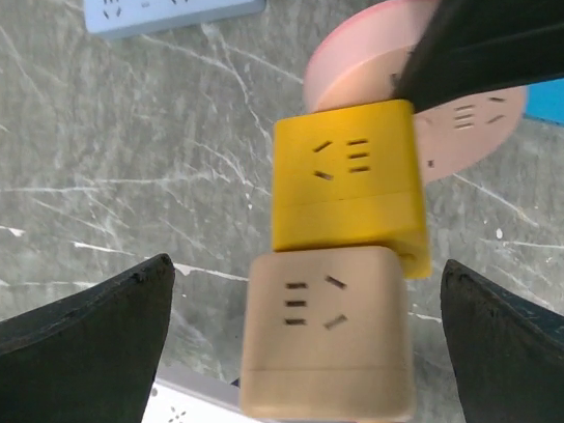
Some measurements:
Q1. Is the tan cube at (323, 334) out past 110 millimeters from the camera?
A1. Yes

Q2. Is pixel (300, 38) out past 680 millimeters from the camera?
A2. No

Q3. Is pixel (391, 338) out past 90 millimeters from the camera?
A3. Yes

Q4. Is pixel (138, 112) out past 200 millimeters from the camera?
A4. Yes

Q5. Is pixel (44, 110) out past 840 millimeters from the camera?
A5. No

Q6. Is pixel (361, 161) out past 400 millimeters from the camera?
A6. No

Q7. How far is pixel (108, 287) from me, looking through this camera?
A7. 114 millimeters, roughly.

